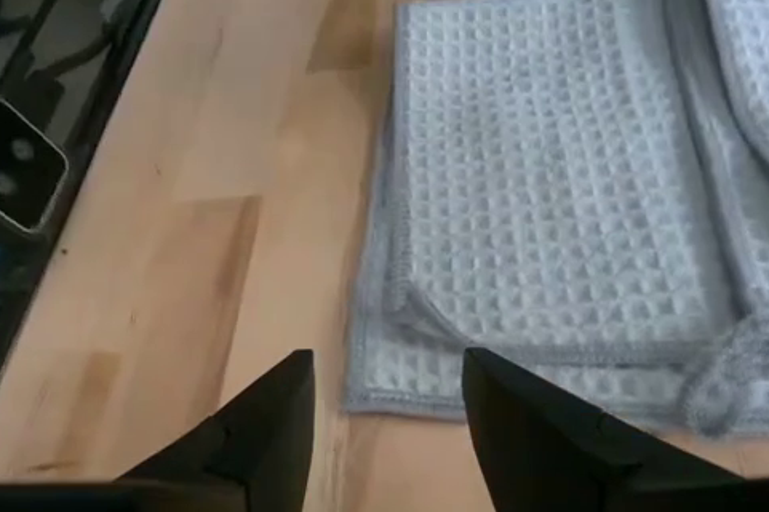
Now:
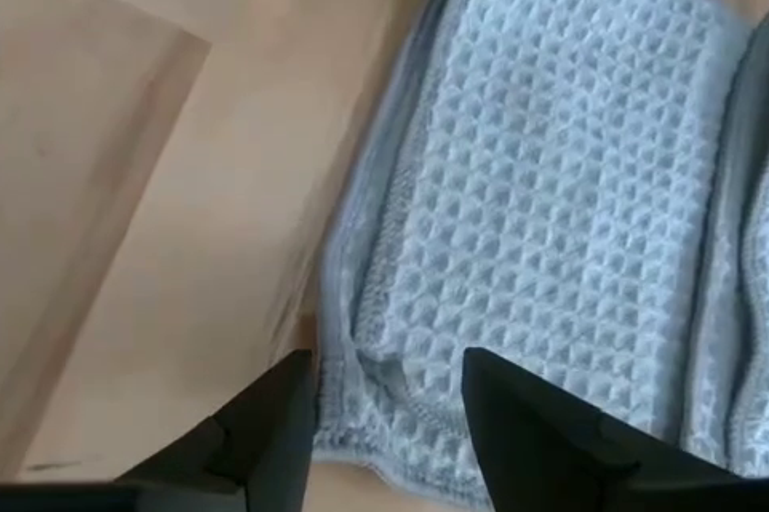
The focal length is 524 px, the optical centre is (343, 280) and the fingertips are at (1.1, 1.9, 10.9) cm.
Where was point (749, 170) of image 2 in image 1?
[711, 65]
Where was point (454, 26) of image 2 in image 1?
[405, 104]
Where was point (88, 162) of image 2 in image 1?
[211, 288]
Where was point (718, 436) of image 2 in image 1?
out of view
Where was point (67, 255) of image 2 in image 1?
[209, 342]
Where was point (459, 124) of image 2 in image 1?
[430, 158]
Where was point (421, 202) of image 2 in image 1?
[417, 216]
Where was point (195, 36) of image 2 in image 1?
[253, 195]
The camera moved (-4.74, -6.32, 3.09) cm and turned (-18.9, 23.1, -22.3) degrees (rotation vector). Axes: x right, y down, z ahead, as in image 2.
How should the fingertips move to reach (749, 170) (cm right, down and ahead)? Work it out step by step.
In image 1: (711, 65)
Lens distortion: small
With the camera's turn undone = (711, 65) rotated by (18.9, -23.1, 22.3) degrees = (565, 22)
Parallax in x = 565 − 749 = -184 px
Pixels from centre = 565 − 343 = 222 px
Depth = (focal length × move right − pixels from centre × move ahead) ÷ parallax = (524 × (-4.74) − 222 × 3.09) ÷ (-184) = (-2483.76 − 685.98) ÷ (-184) = -3169.74 ÷ (-184) = 17.2 cm
Right of the camera ≈ 13.5 cm
Down from the camera ≈ -3.7 cm
From the fingertips = (right, down, depth) − fingertips = (13.5, -3.7, 17.2) − (1.1, 1.9, 10.9) = (12.4, -5.6, 6.3) cm
Between the fingers? no
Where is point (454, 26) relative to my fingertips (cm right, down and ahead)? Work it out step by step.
In image 1: (405, 104)
Lens distortion: small
With the camera's turn undone = (405, 104) rotated by (18.9, -23.1, 22.3) degrees = (300, -119)
Parallax in x = 300 − 454 = -154 px
Pixels from centre = 300 − 343 = -43 px
Depth = (focal length × move right − pixels from centre × move ahead) ÷ parallax = (524 × (-4.74) − (-43) × 3.09) ÷ (-154) = (-2483.76 − (-132.87)) ÷ (-154) = -2350.89 ÷ (-154) = 15.3 cm
Right of the camera = (x − centre x) × depth ÷ focal length = (454 − 343) × 15.3 ÷ 524 = 3.2 cm
Down from the camera = (y − centre y) × depth ÷ focal length = (26 − 280) × 15.3 ÷ 524 = -7.4 cm
From the fingertips = (right, down, depth) − fingertips = (3.2, -7.4, 15.3) − (1.1, 1.9, 10.9) = (2.1, -9.3, 4.4) cm
Between the fingers? no
